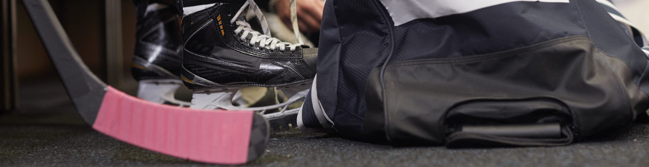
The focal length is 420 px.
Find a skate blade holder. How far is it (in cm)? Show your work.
Pixel: (230, 92)
Edges: (191, 100), (305, 95)
Span in pixels = √((305 − 191)² + (100 − 95)²) = 114 px
Actual span ≈ 23.0 cm
Depth = focal length × actual span / span in pixels = 420 × 23.0 / 114 = 84.7 cm
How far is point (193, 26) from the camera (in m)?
0.776
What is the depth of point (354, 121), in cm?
60.7
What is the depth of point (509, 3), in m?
0.571
